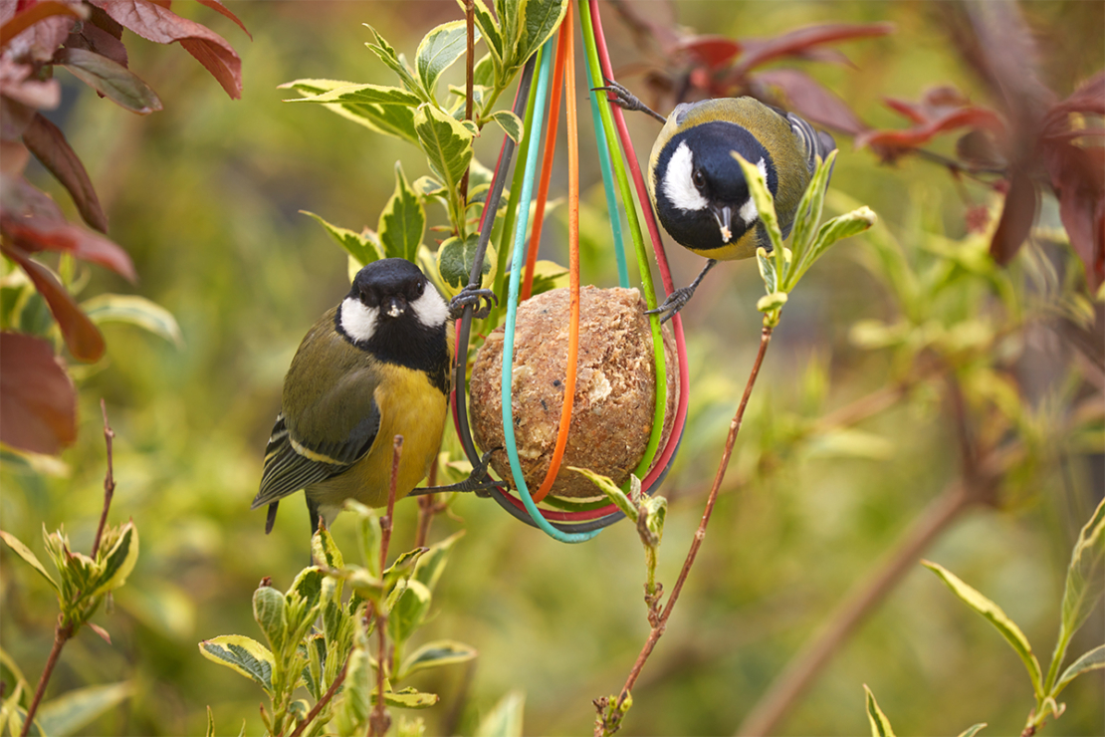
Tell me how far into the scene the perched great tit located at (364, 393) sits, measured from the camera.
475 mm
Guess how far the teal elastic cord located at (512, 309) is from the lens.
398 mm
Is the bird feeder ball less than 300 mm out from the lens?
no
distance camera the thin branch located at (701, 525)
369 mm
Please tell me the depth of point (288, 479) as seen from the camera.
498 mm
How far does the camera sit from point (926, 368)?
614 mm
What is the depth value of point (759, 61)?
525 mm
How far apart, point to point, are the thin branch located at (701, 525) and the perched great tit located at (364, 393)?
154 mm
